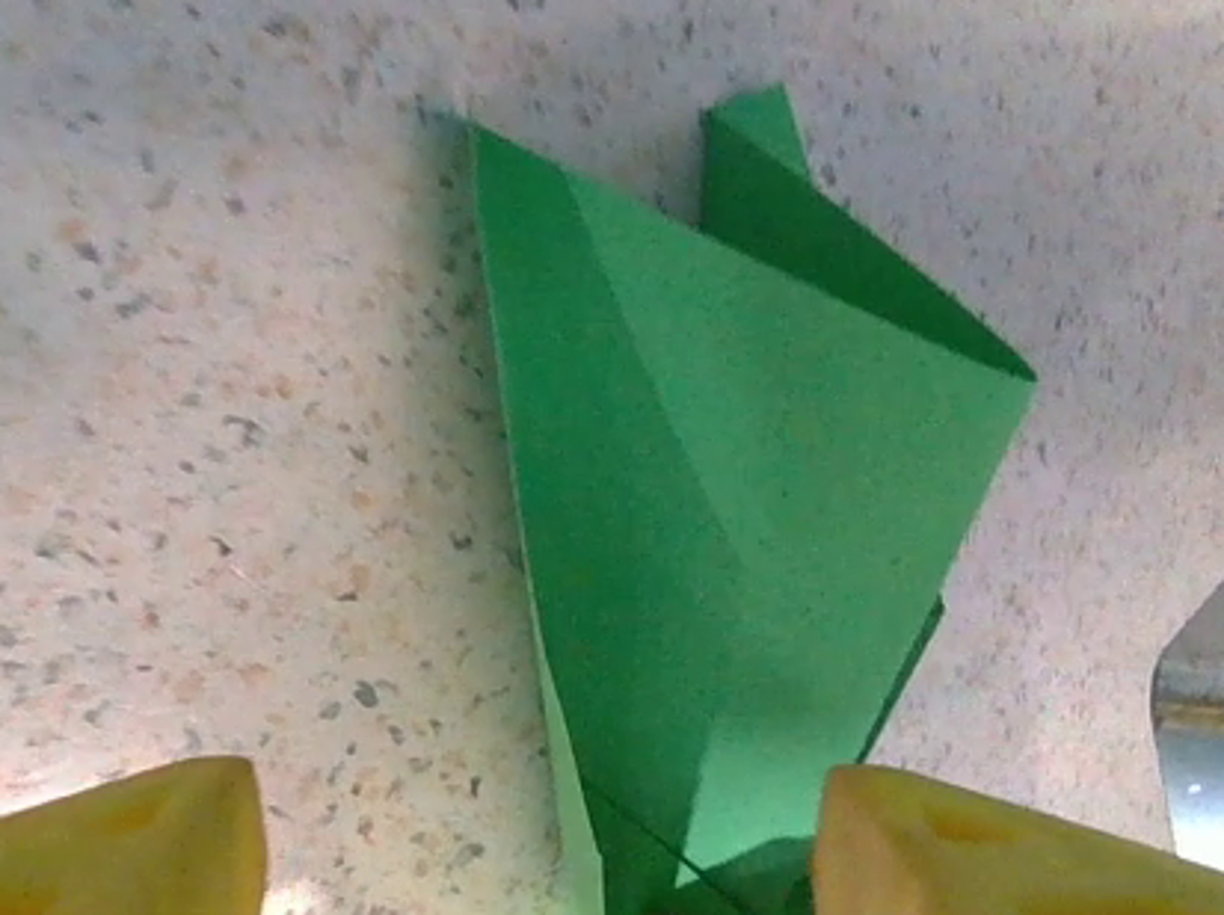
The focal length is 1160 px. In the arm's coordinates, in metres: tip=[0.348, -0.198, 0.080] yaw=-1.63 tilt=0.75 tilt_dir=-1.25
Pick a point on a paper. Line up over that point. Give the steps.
Paper: at (763, 424)
Going straight down, the gripper lands at: (175, 578)
Error right in the picture ≈ 0.066 m
Error up in the picture ≈ 0.018 m
Picture right, in the arm's axes = (cos(yaw), sin(yaw)) = (cos(-1.63), sin(-1.63)) = (-0.059, -0.998)
Picture up, in the arm's axes = (-sin(yaw), cos(yaw)) = (0.998, -0.059)
Move = error right * picture right + error up * picture up = 0.066 * (-0.059, -0.998) + 0.018 * (0.998, -0.059) = (0.014, -0.067) m
Goal = tip + move = (0.348, -0.198) + (0.014, -0.067) = (0.362, -0.265) m
Length of the move = sqrt(0.014^2 + (-0.067)^2) = 0.068 m
Lined up already (within 0.02 m)? 0.068 >= 0.02, so no
